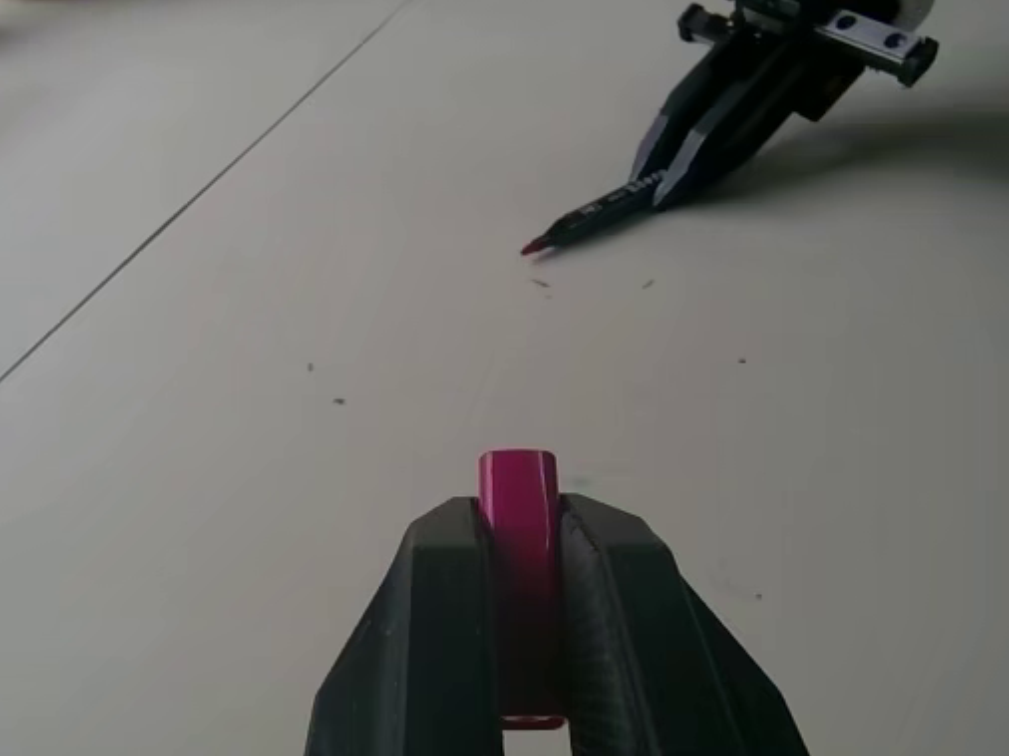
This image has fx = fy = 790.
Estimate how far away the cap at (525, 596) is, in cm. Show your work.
Real span ≈ 3.3 cm
Edge pixels: (516, 450), (533, 727)
Span in pixels = √((533 - 516)² + (727 - 450)²) = 278 px
Distance = focal length · real span / span in pixels = 790 · 3.3 / 278 = 9.4 cm
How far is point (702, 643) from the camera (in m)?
0.07
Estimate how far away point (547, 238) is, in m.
0.29
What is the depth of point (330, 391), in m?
0.25
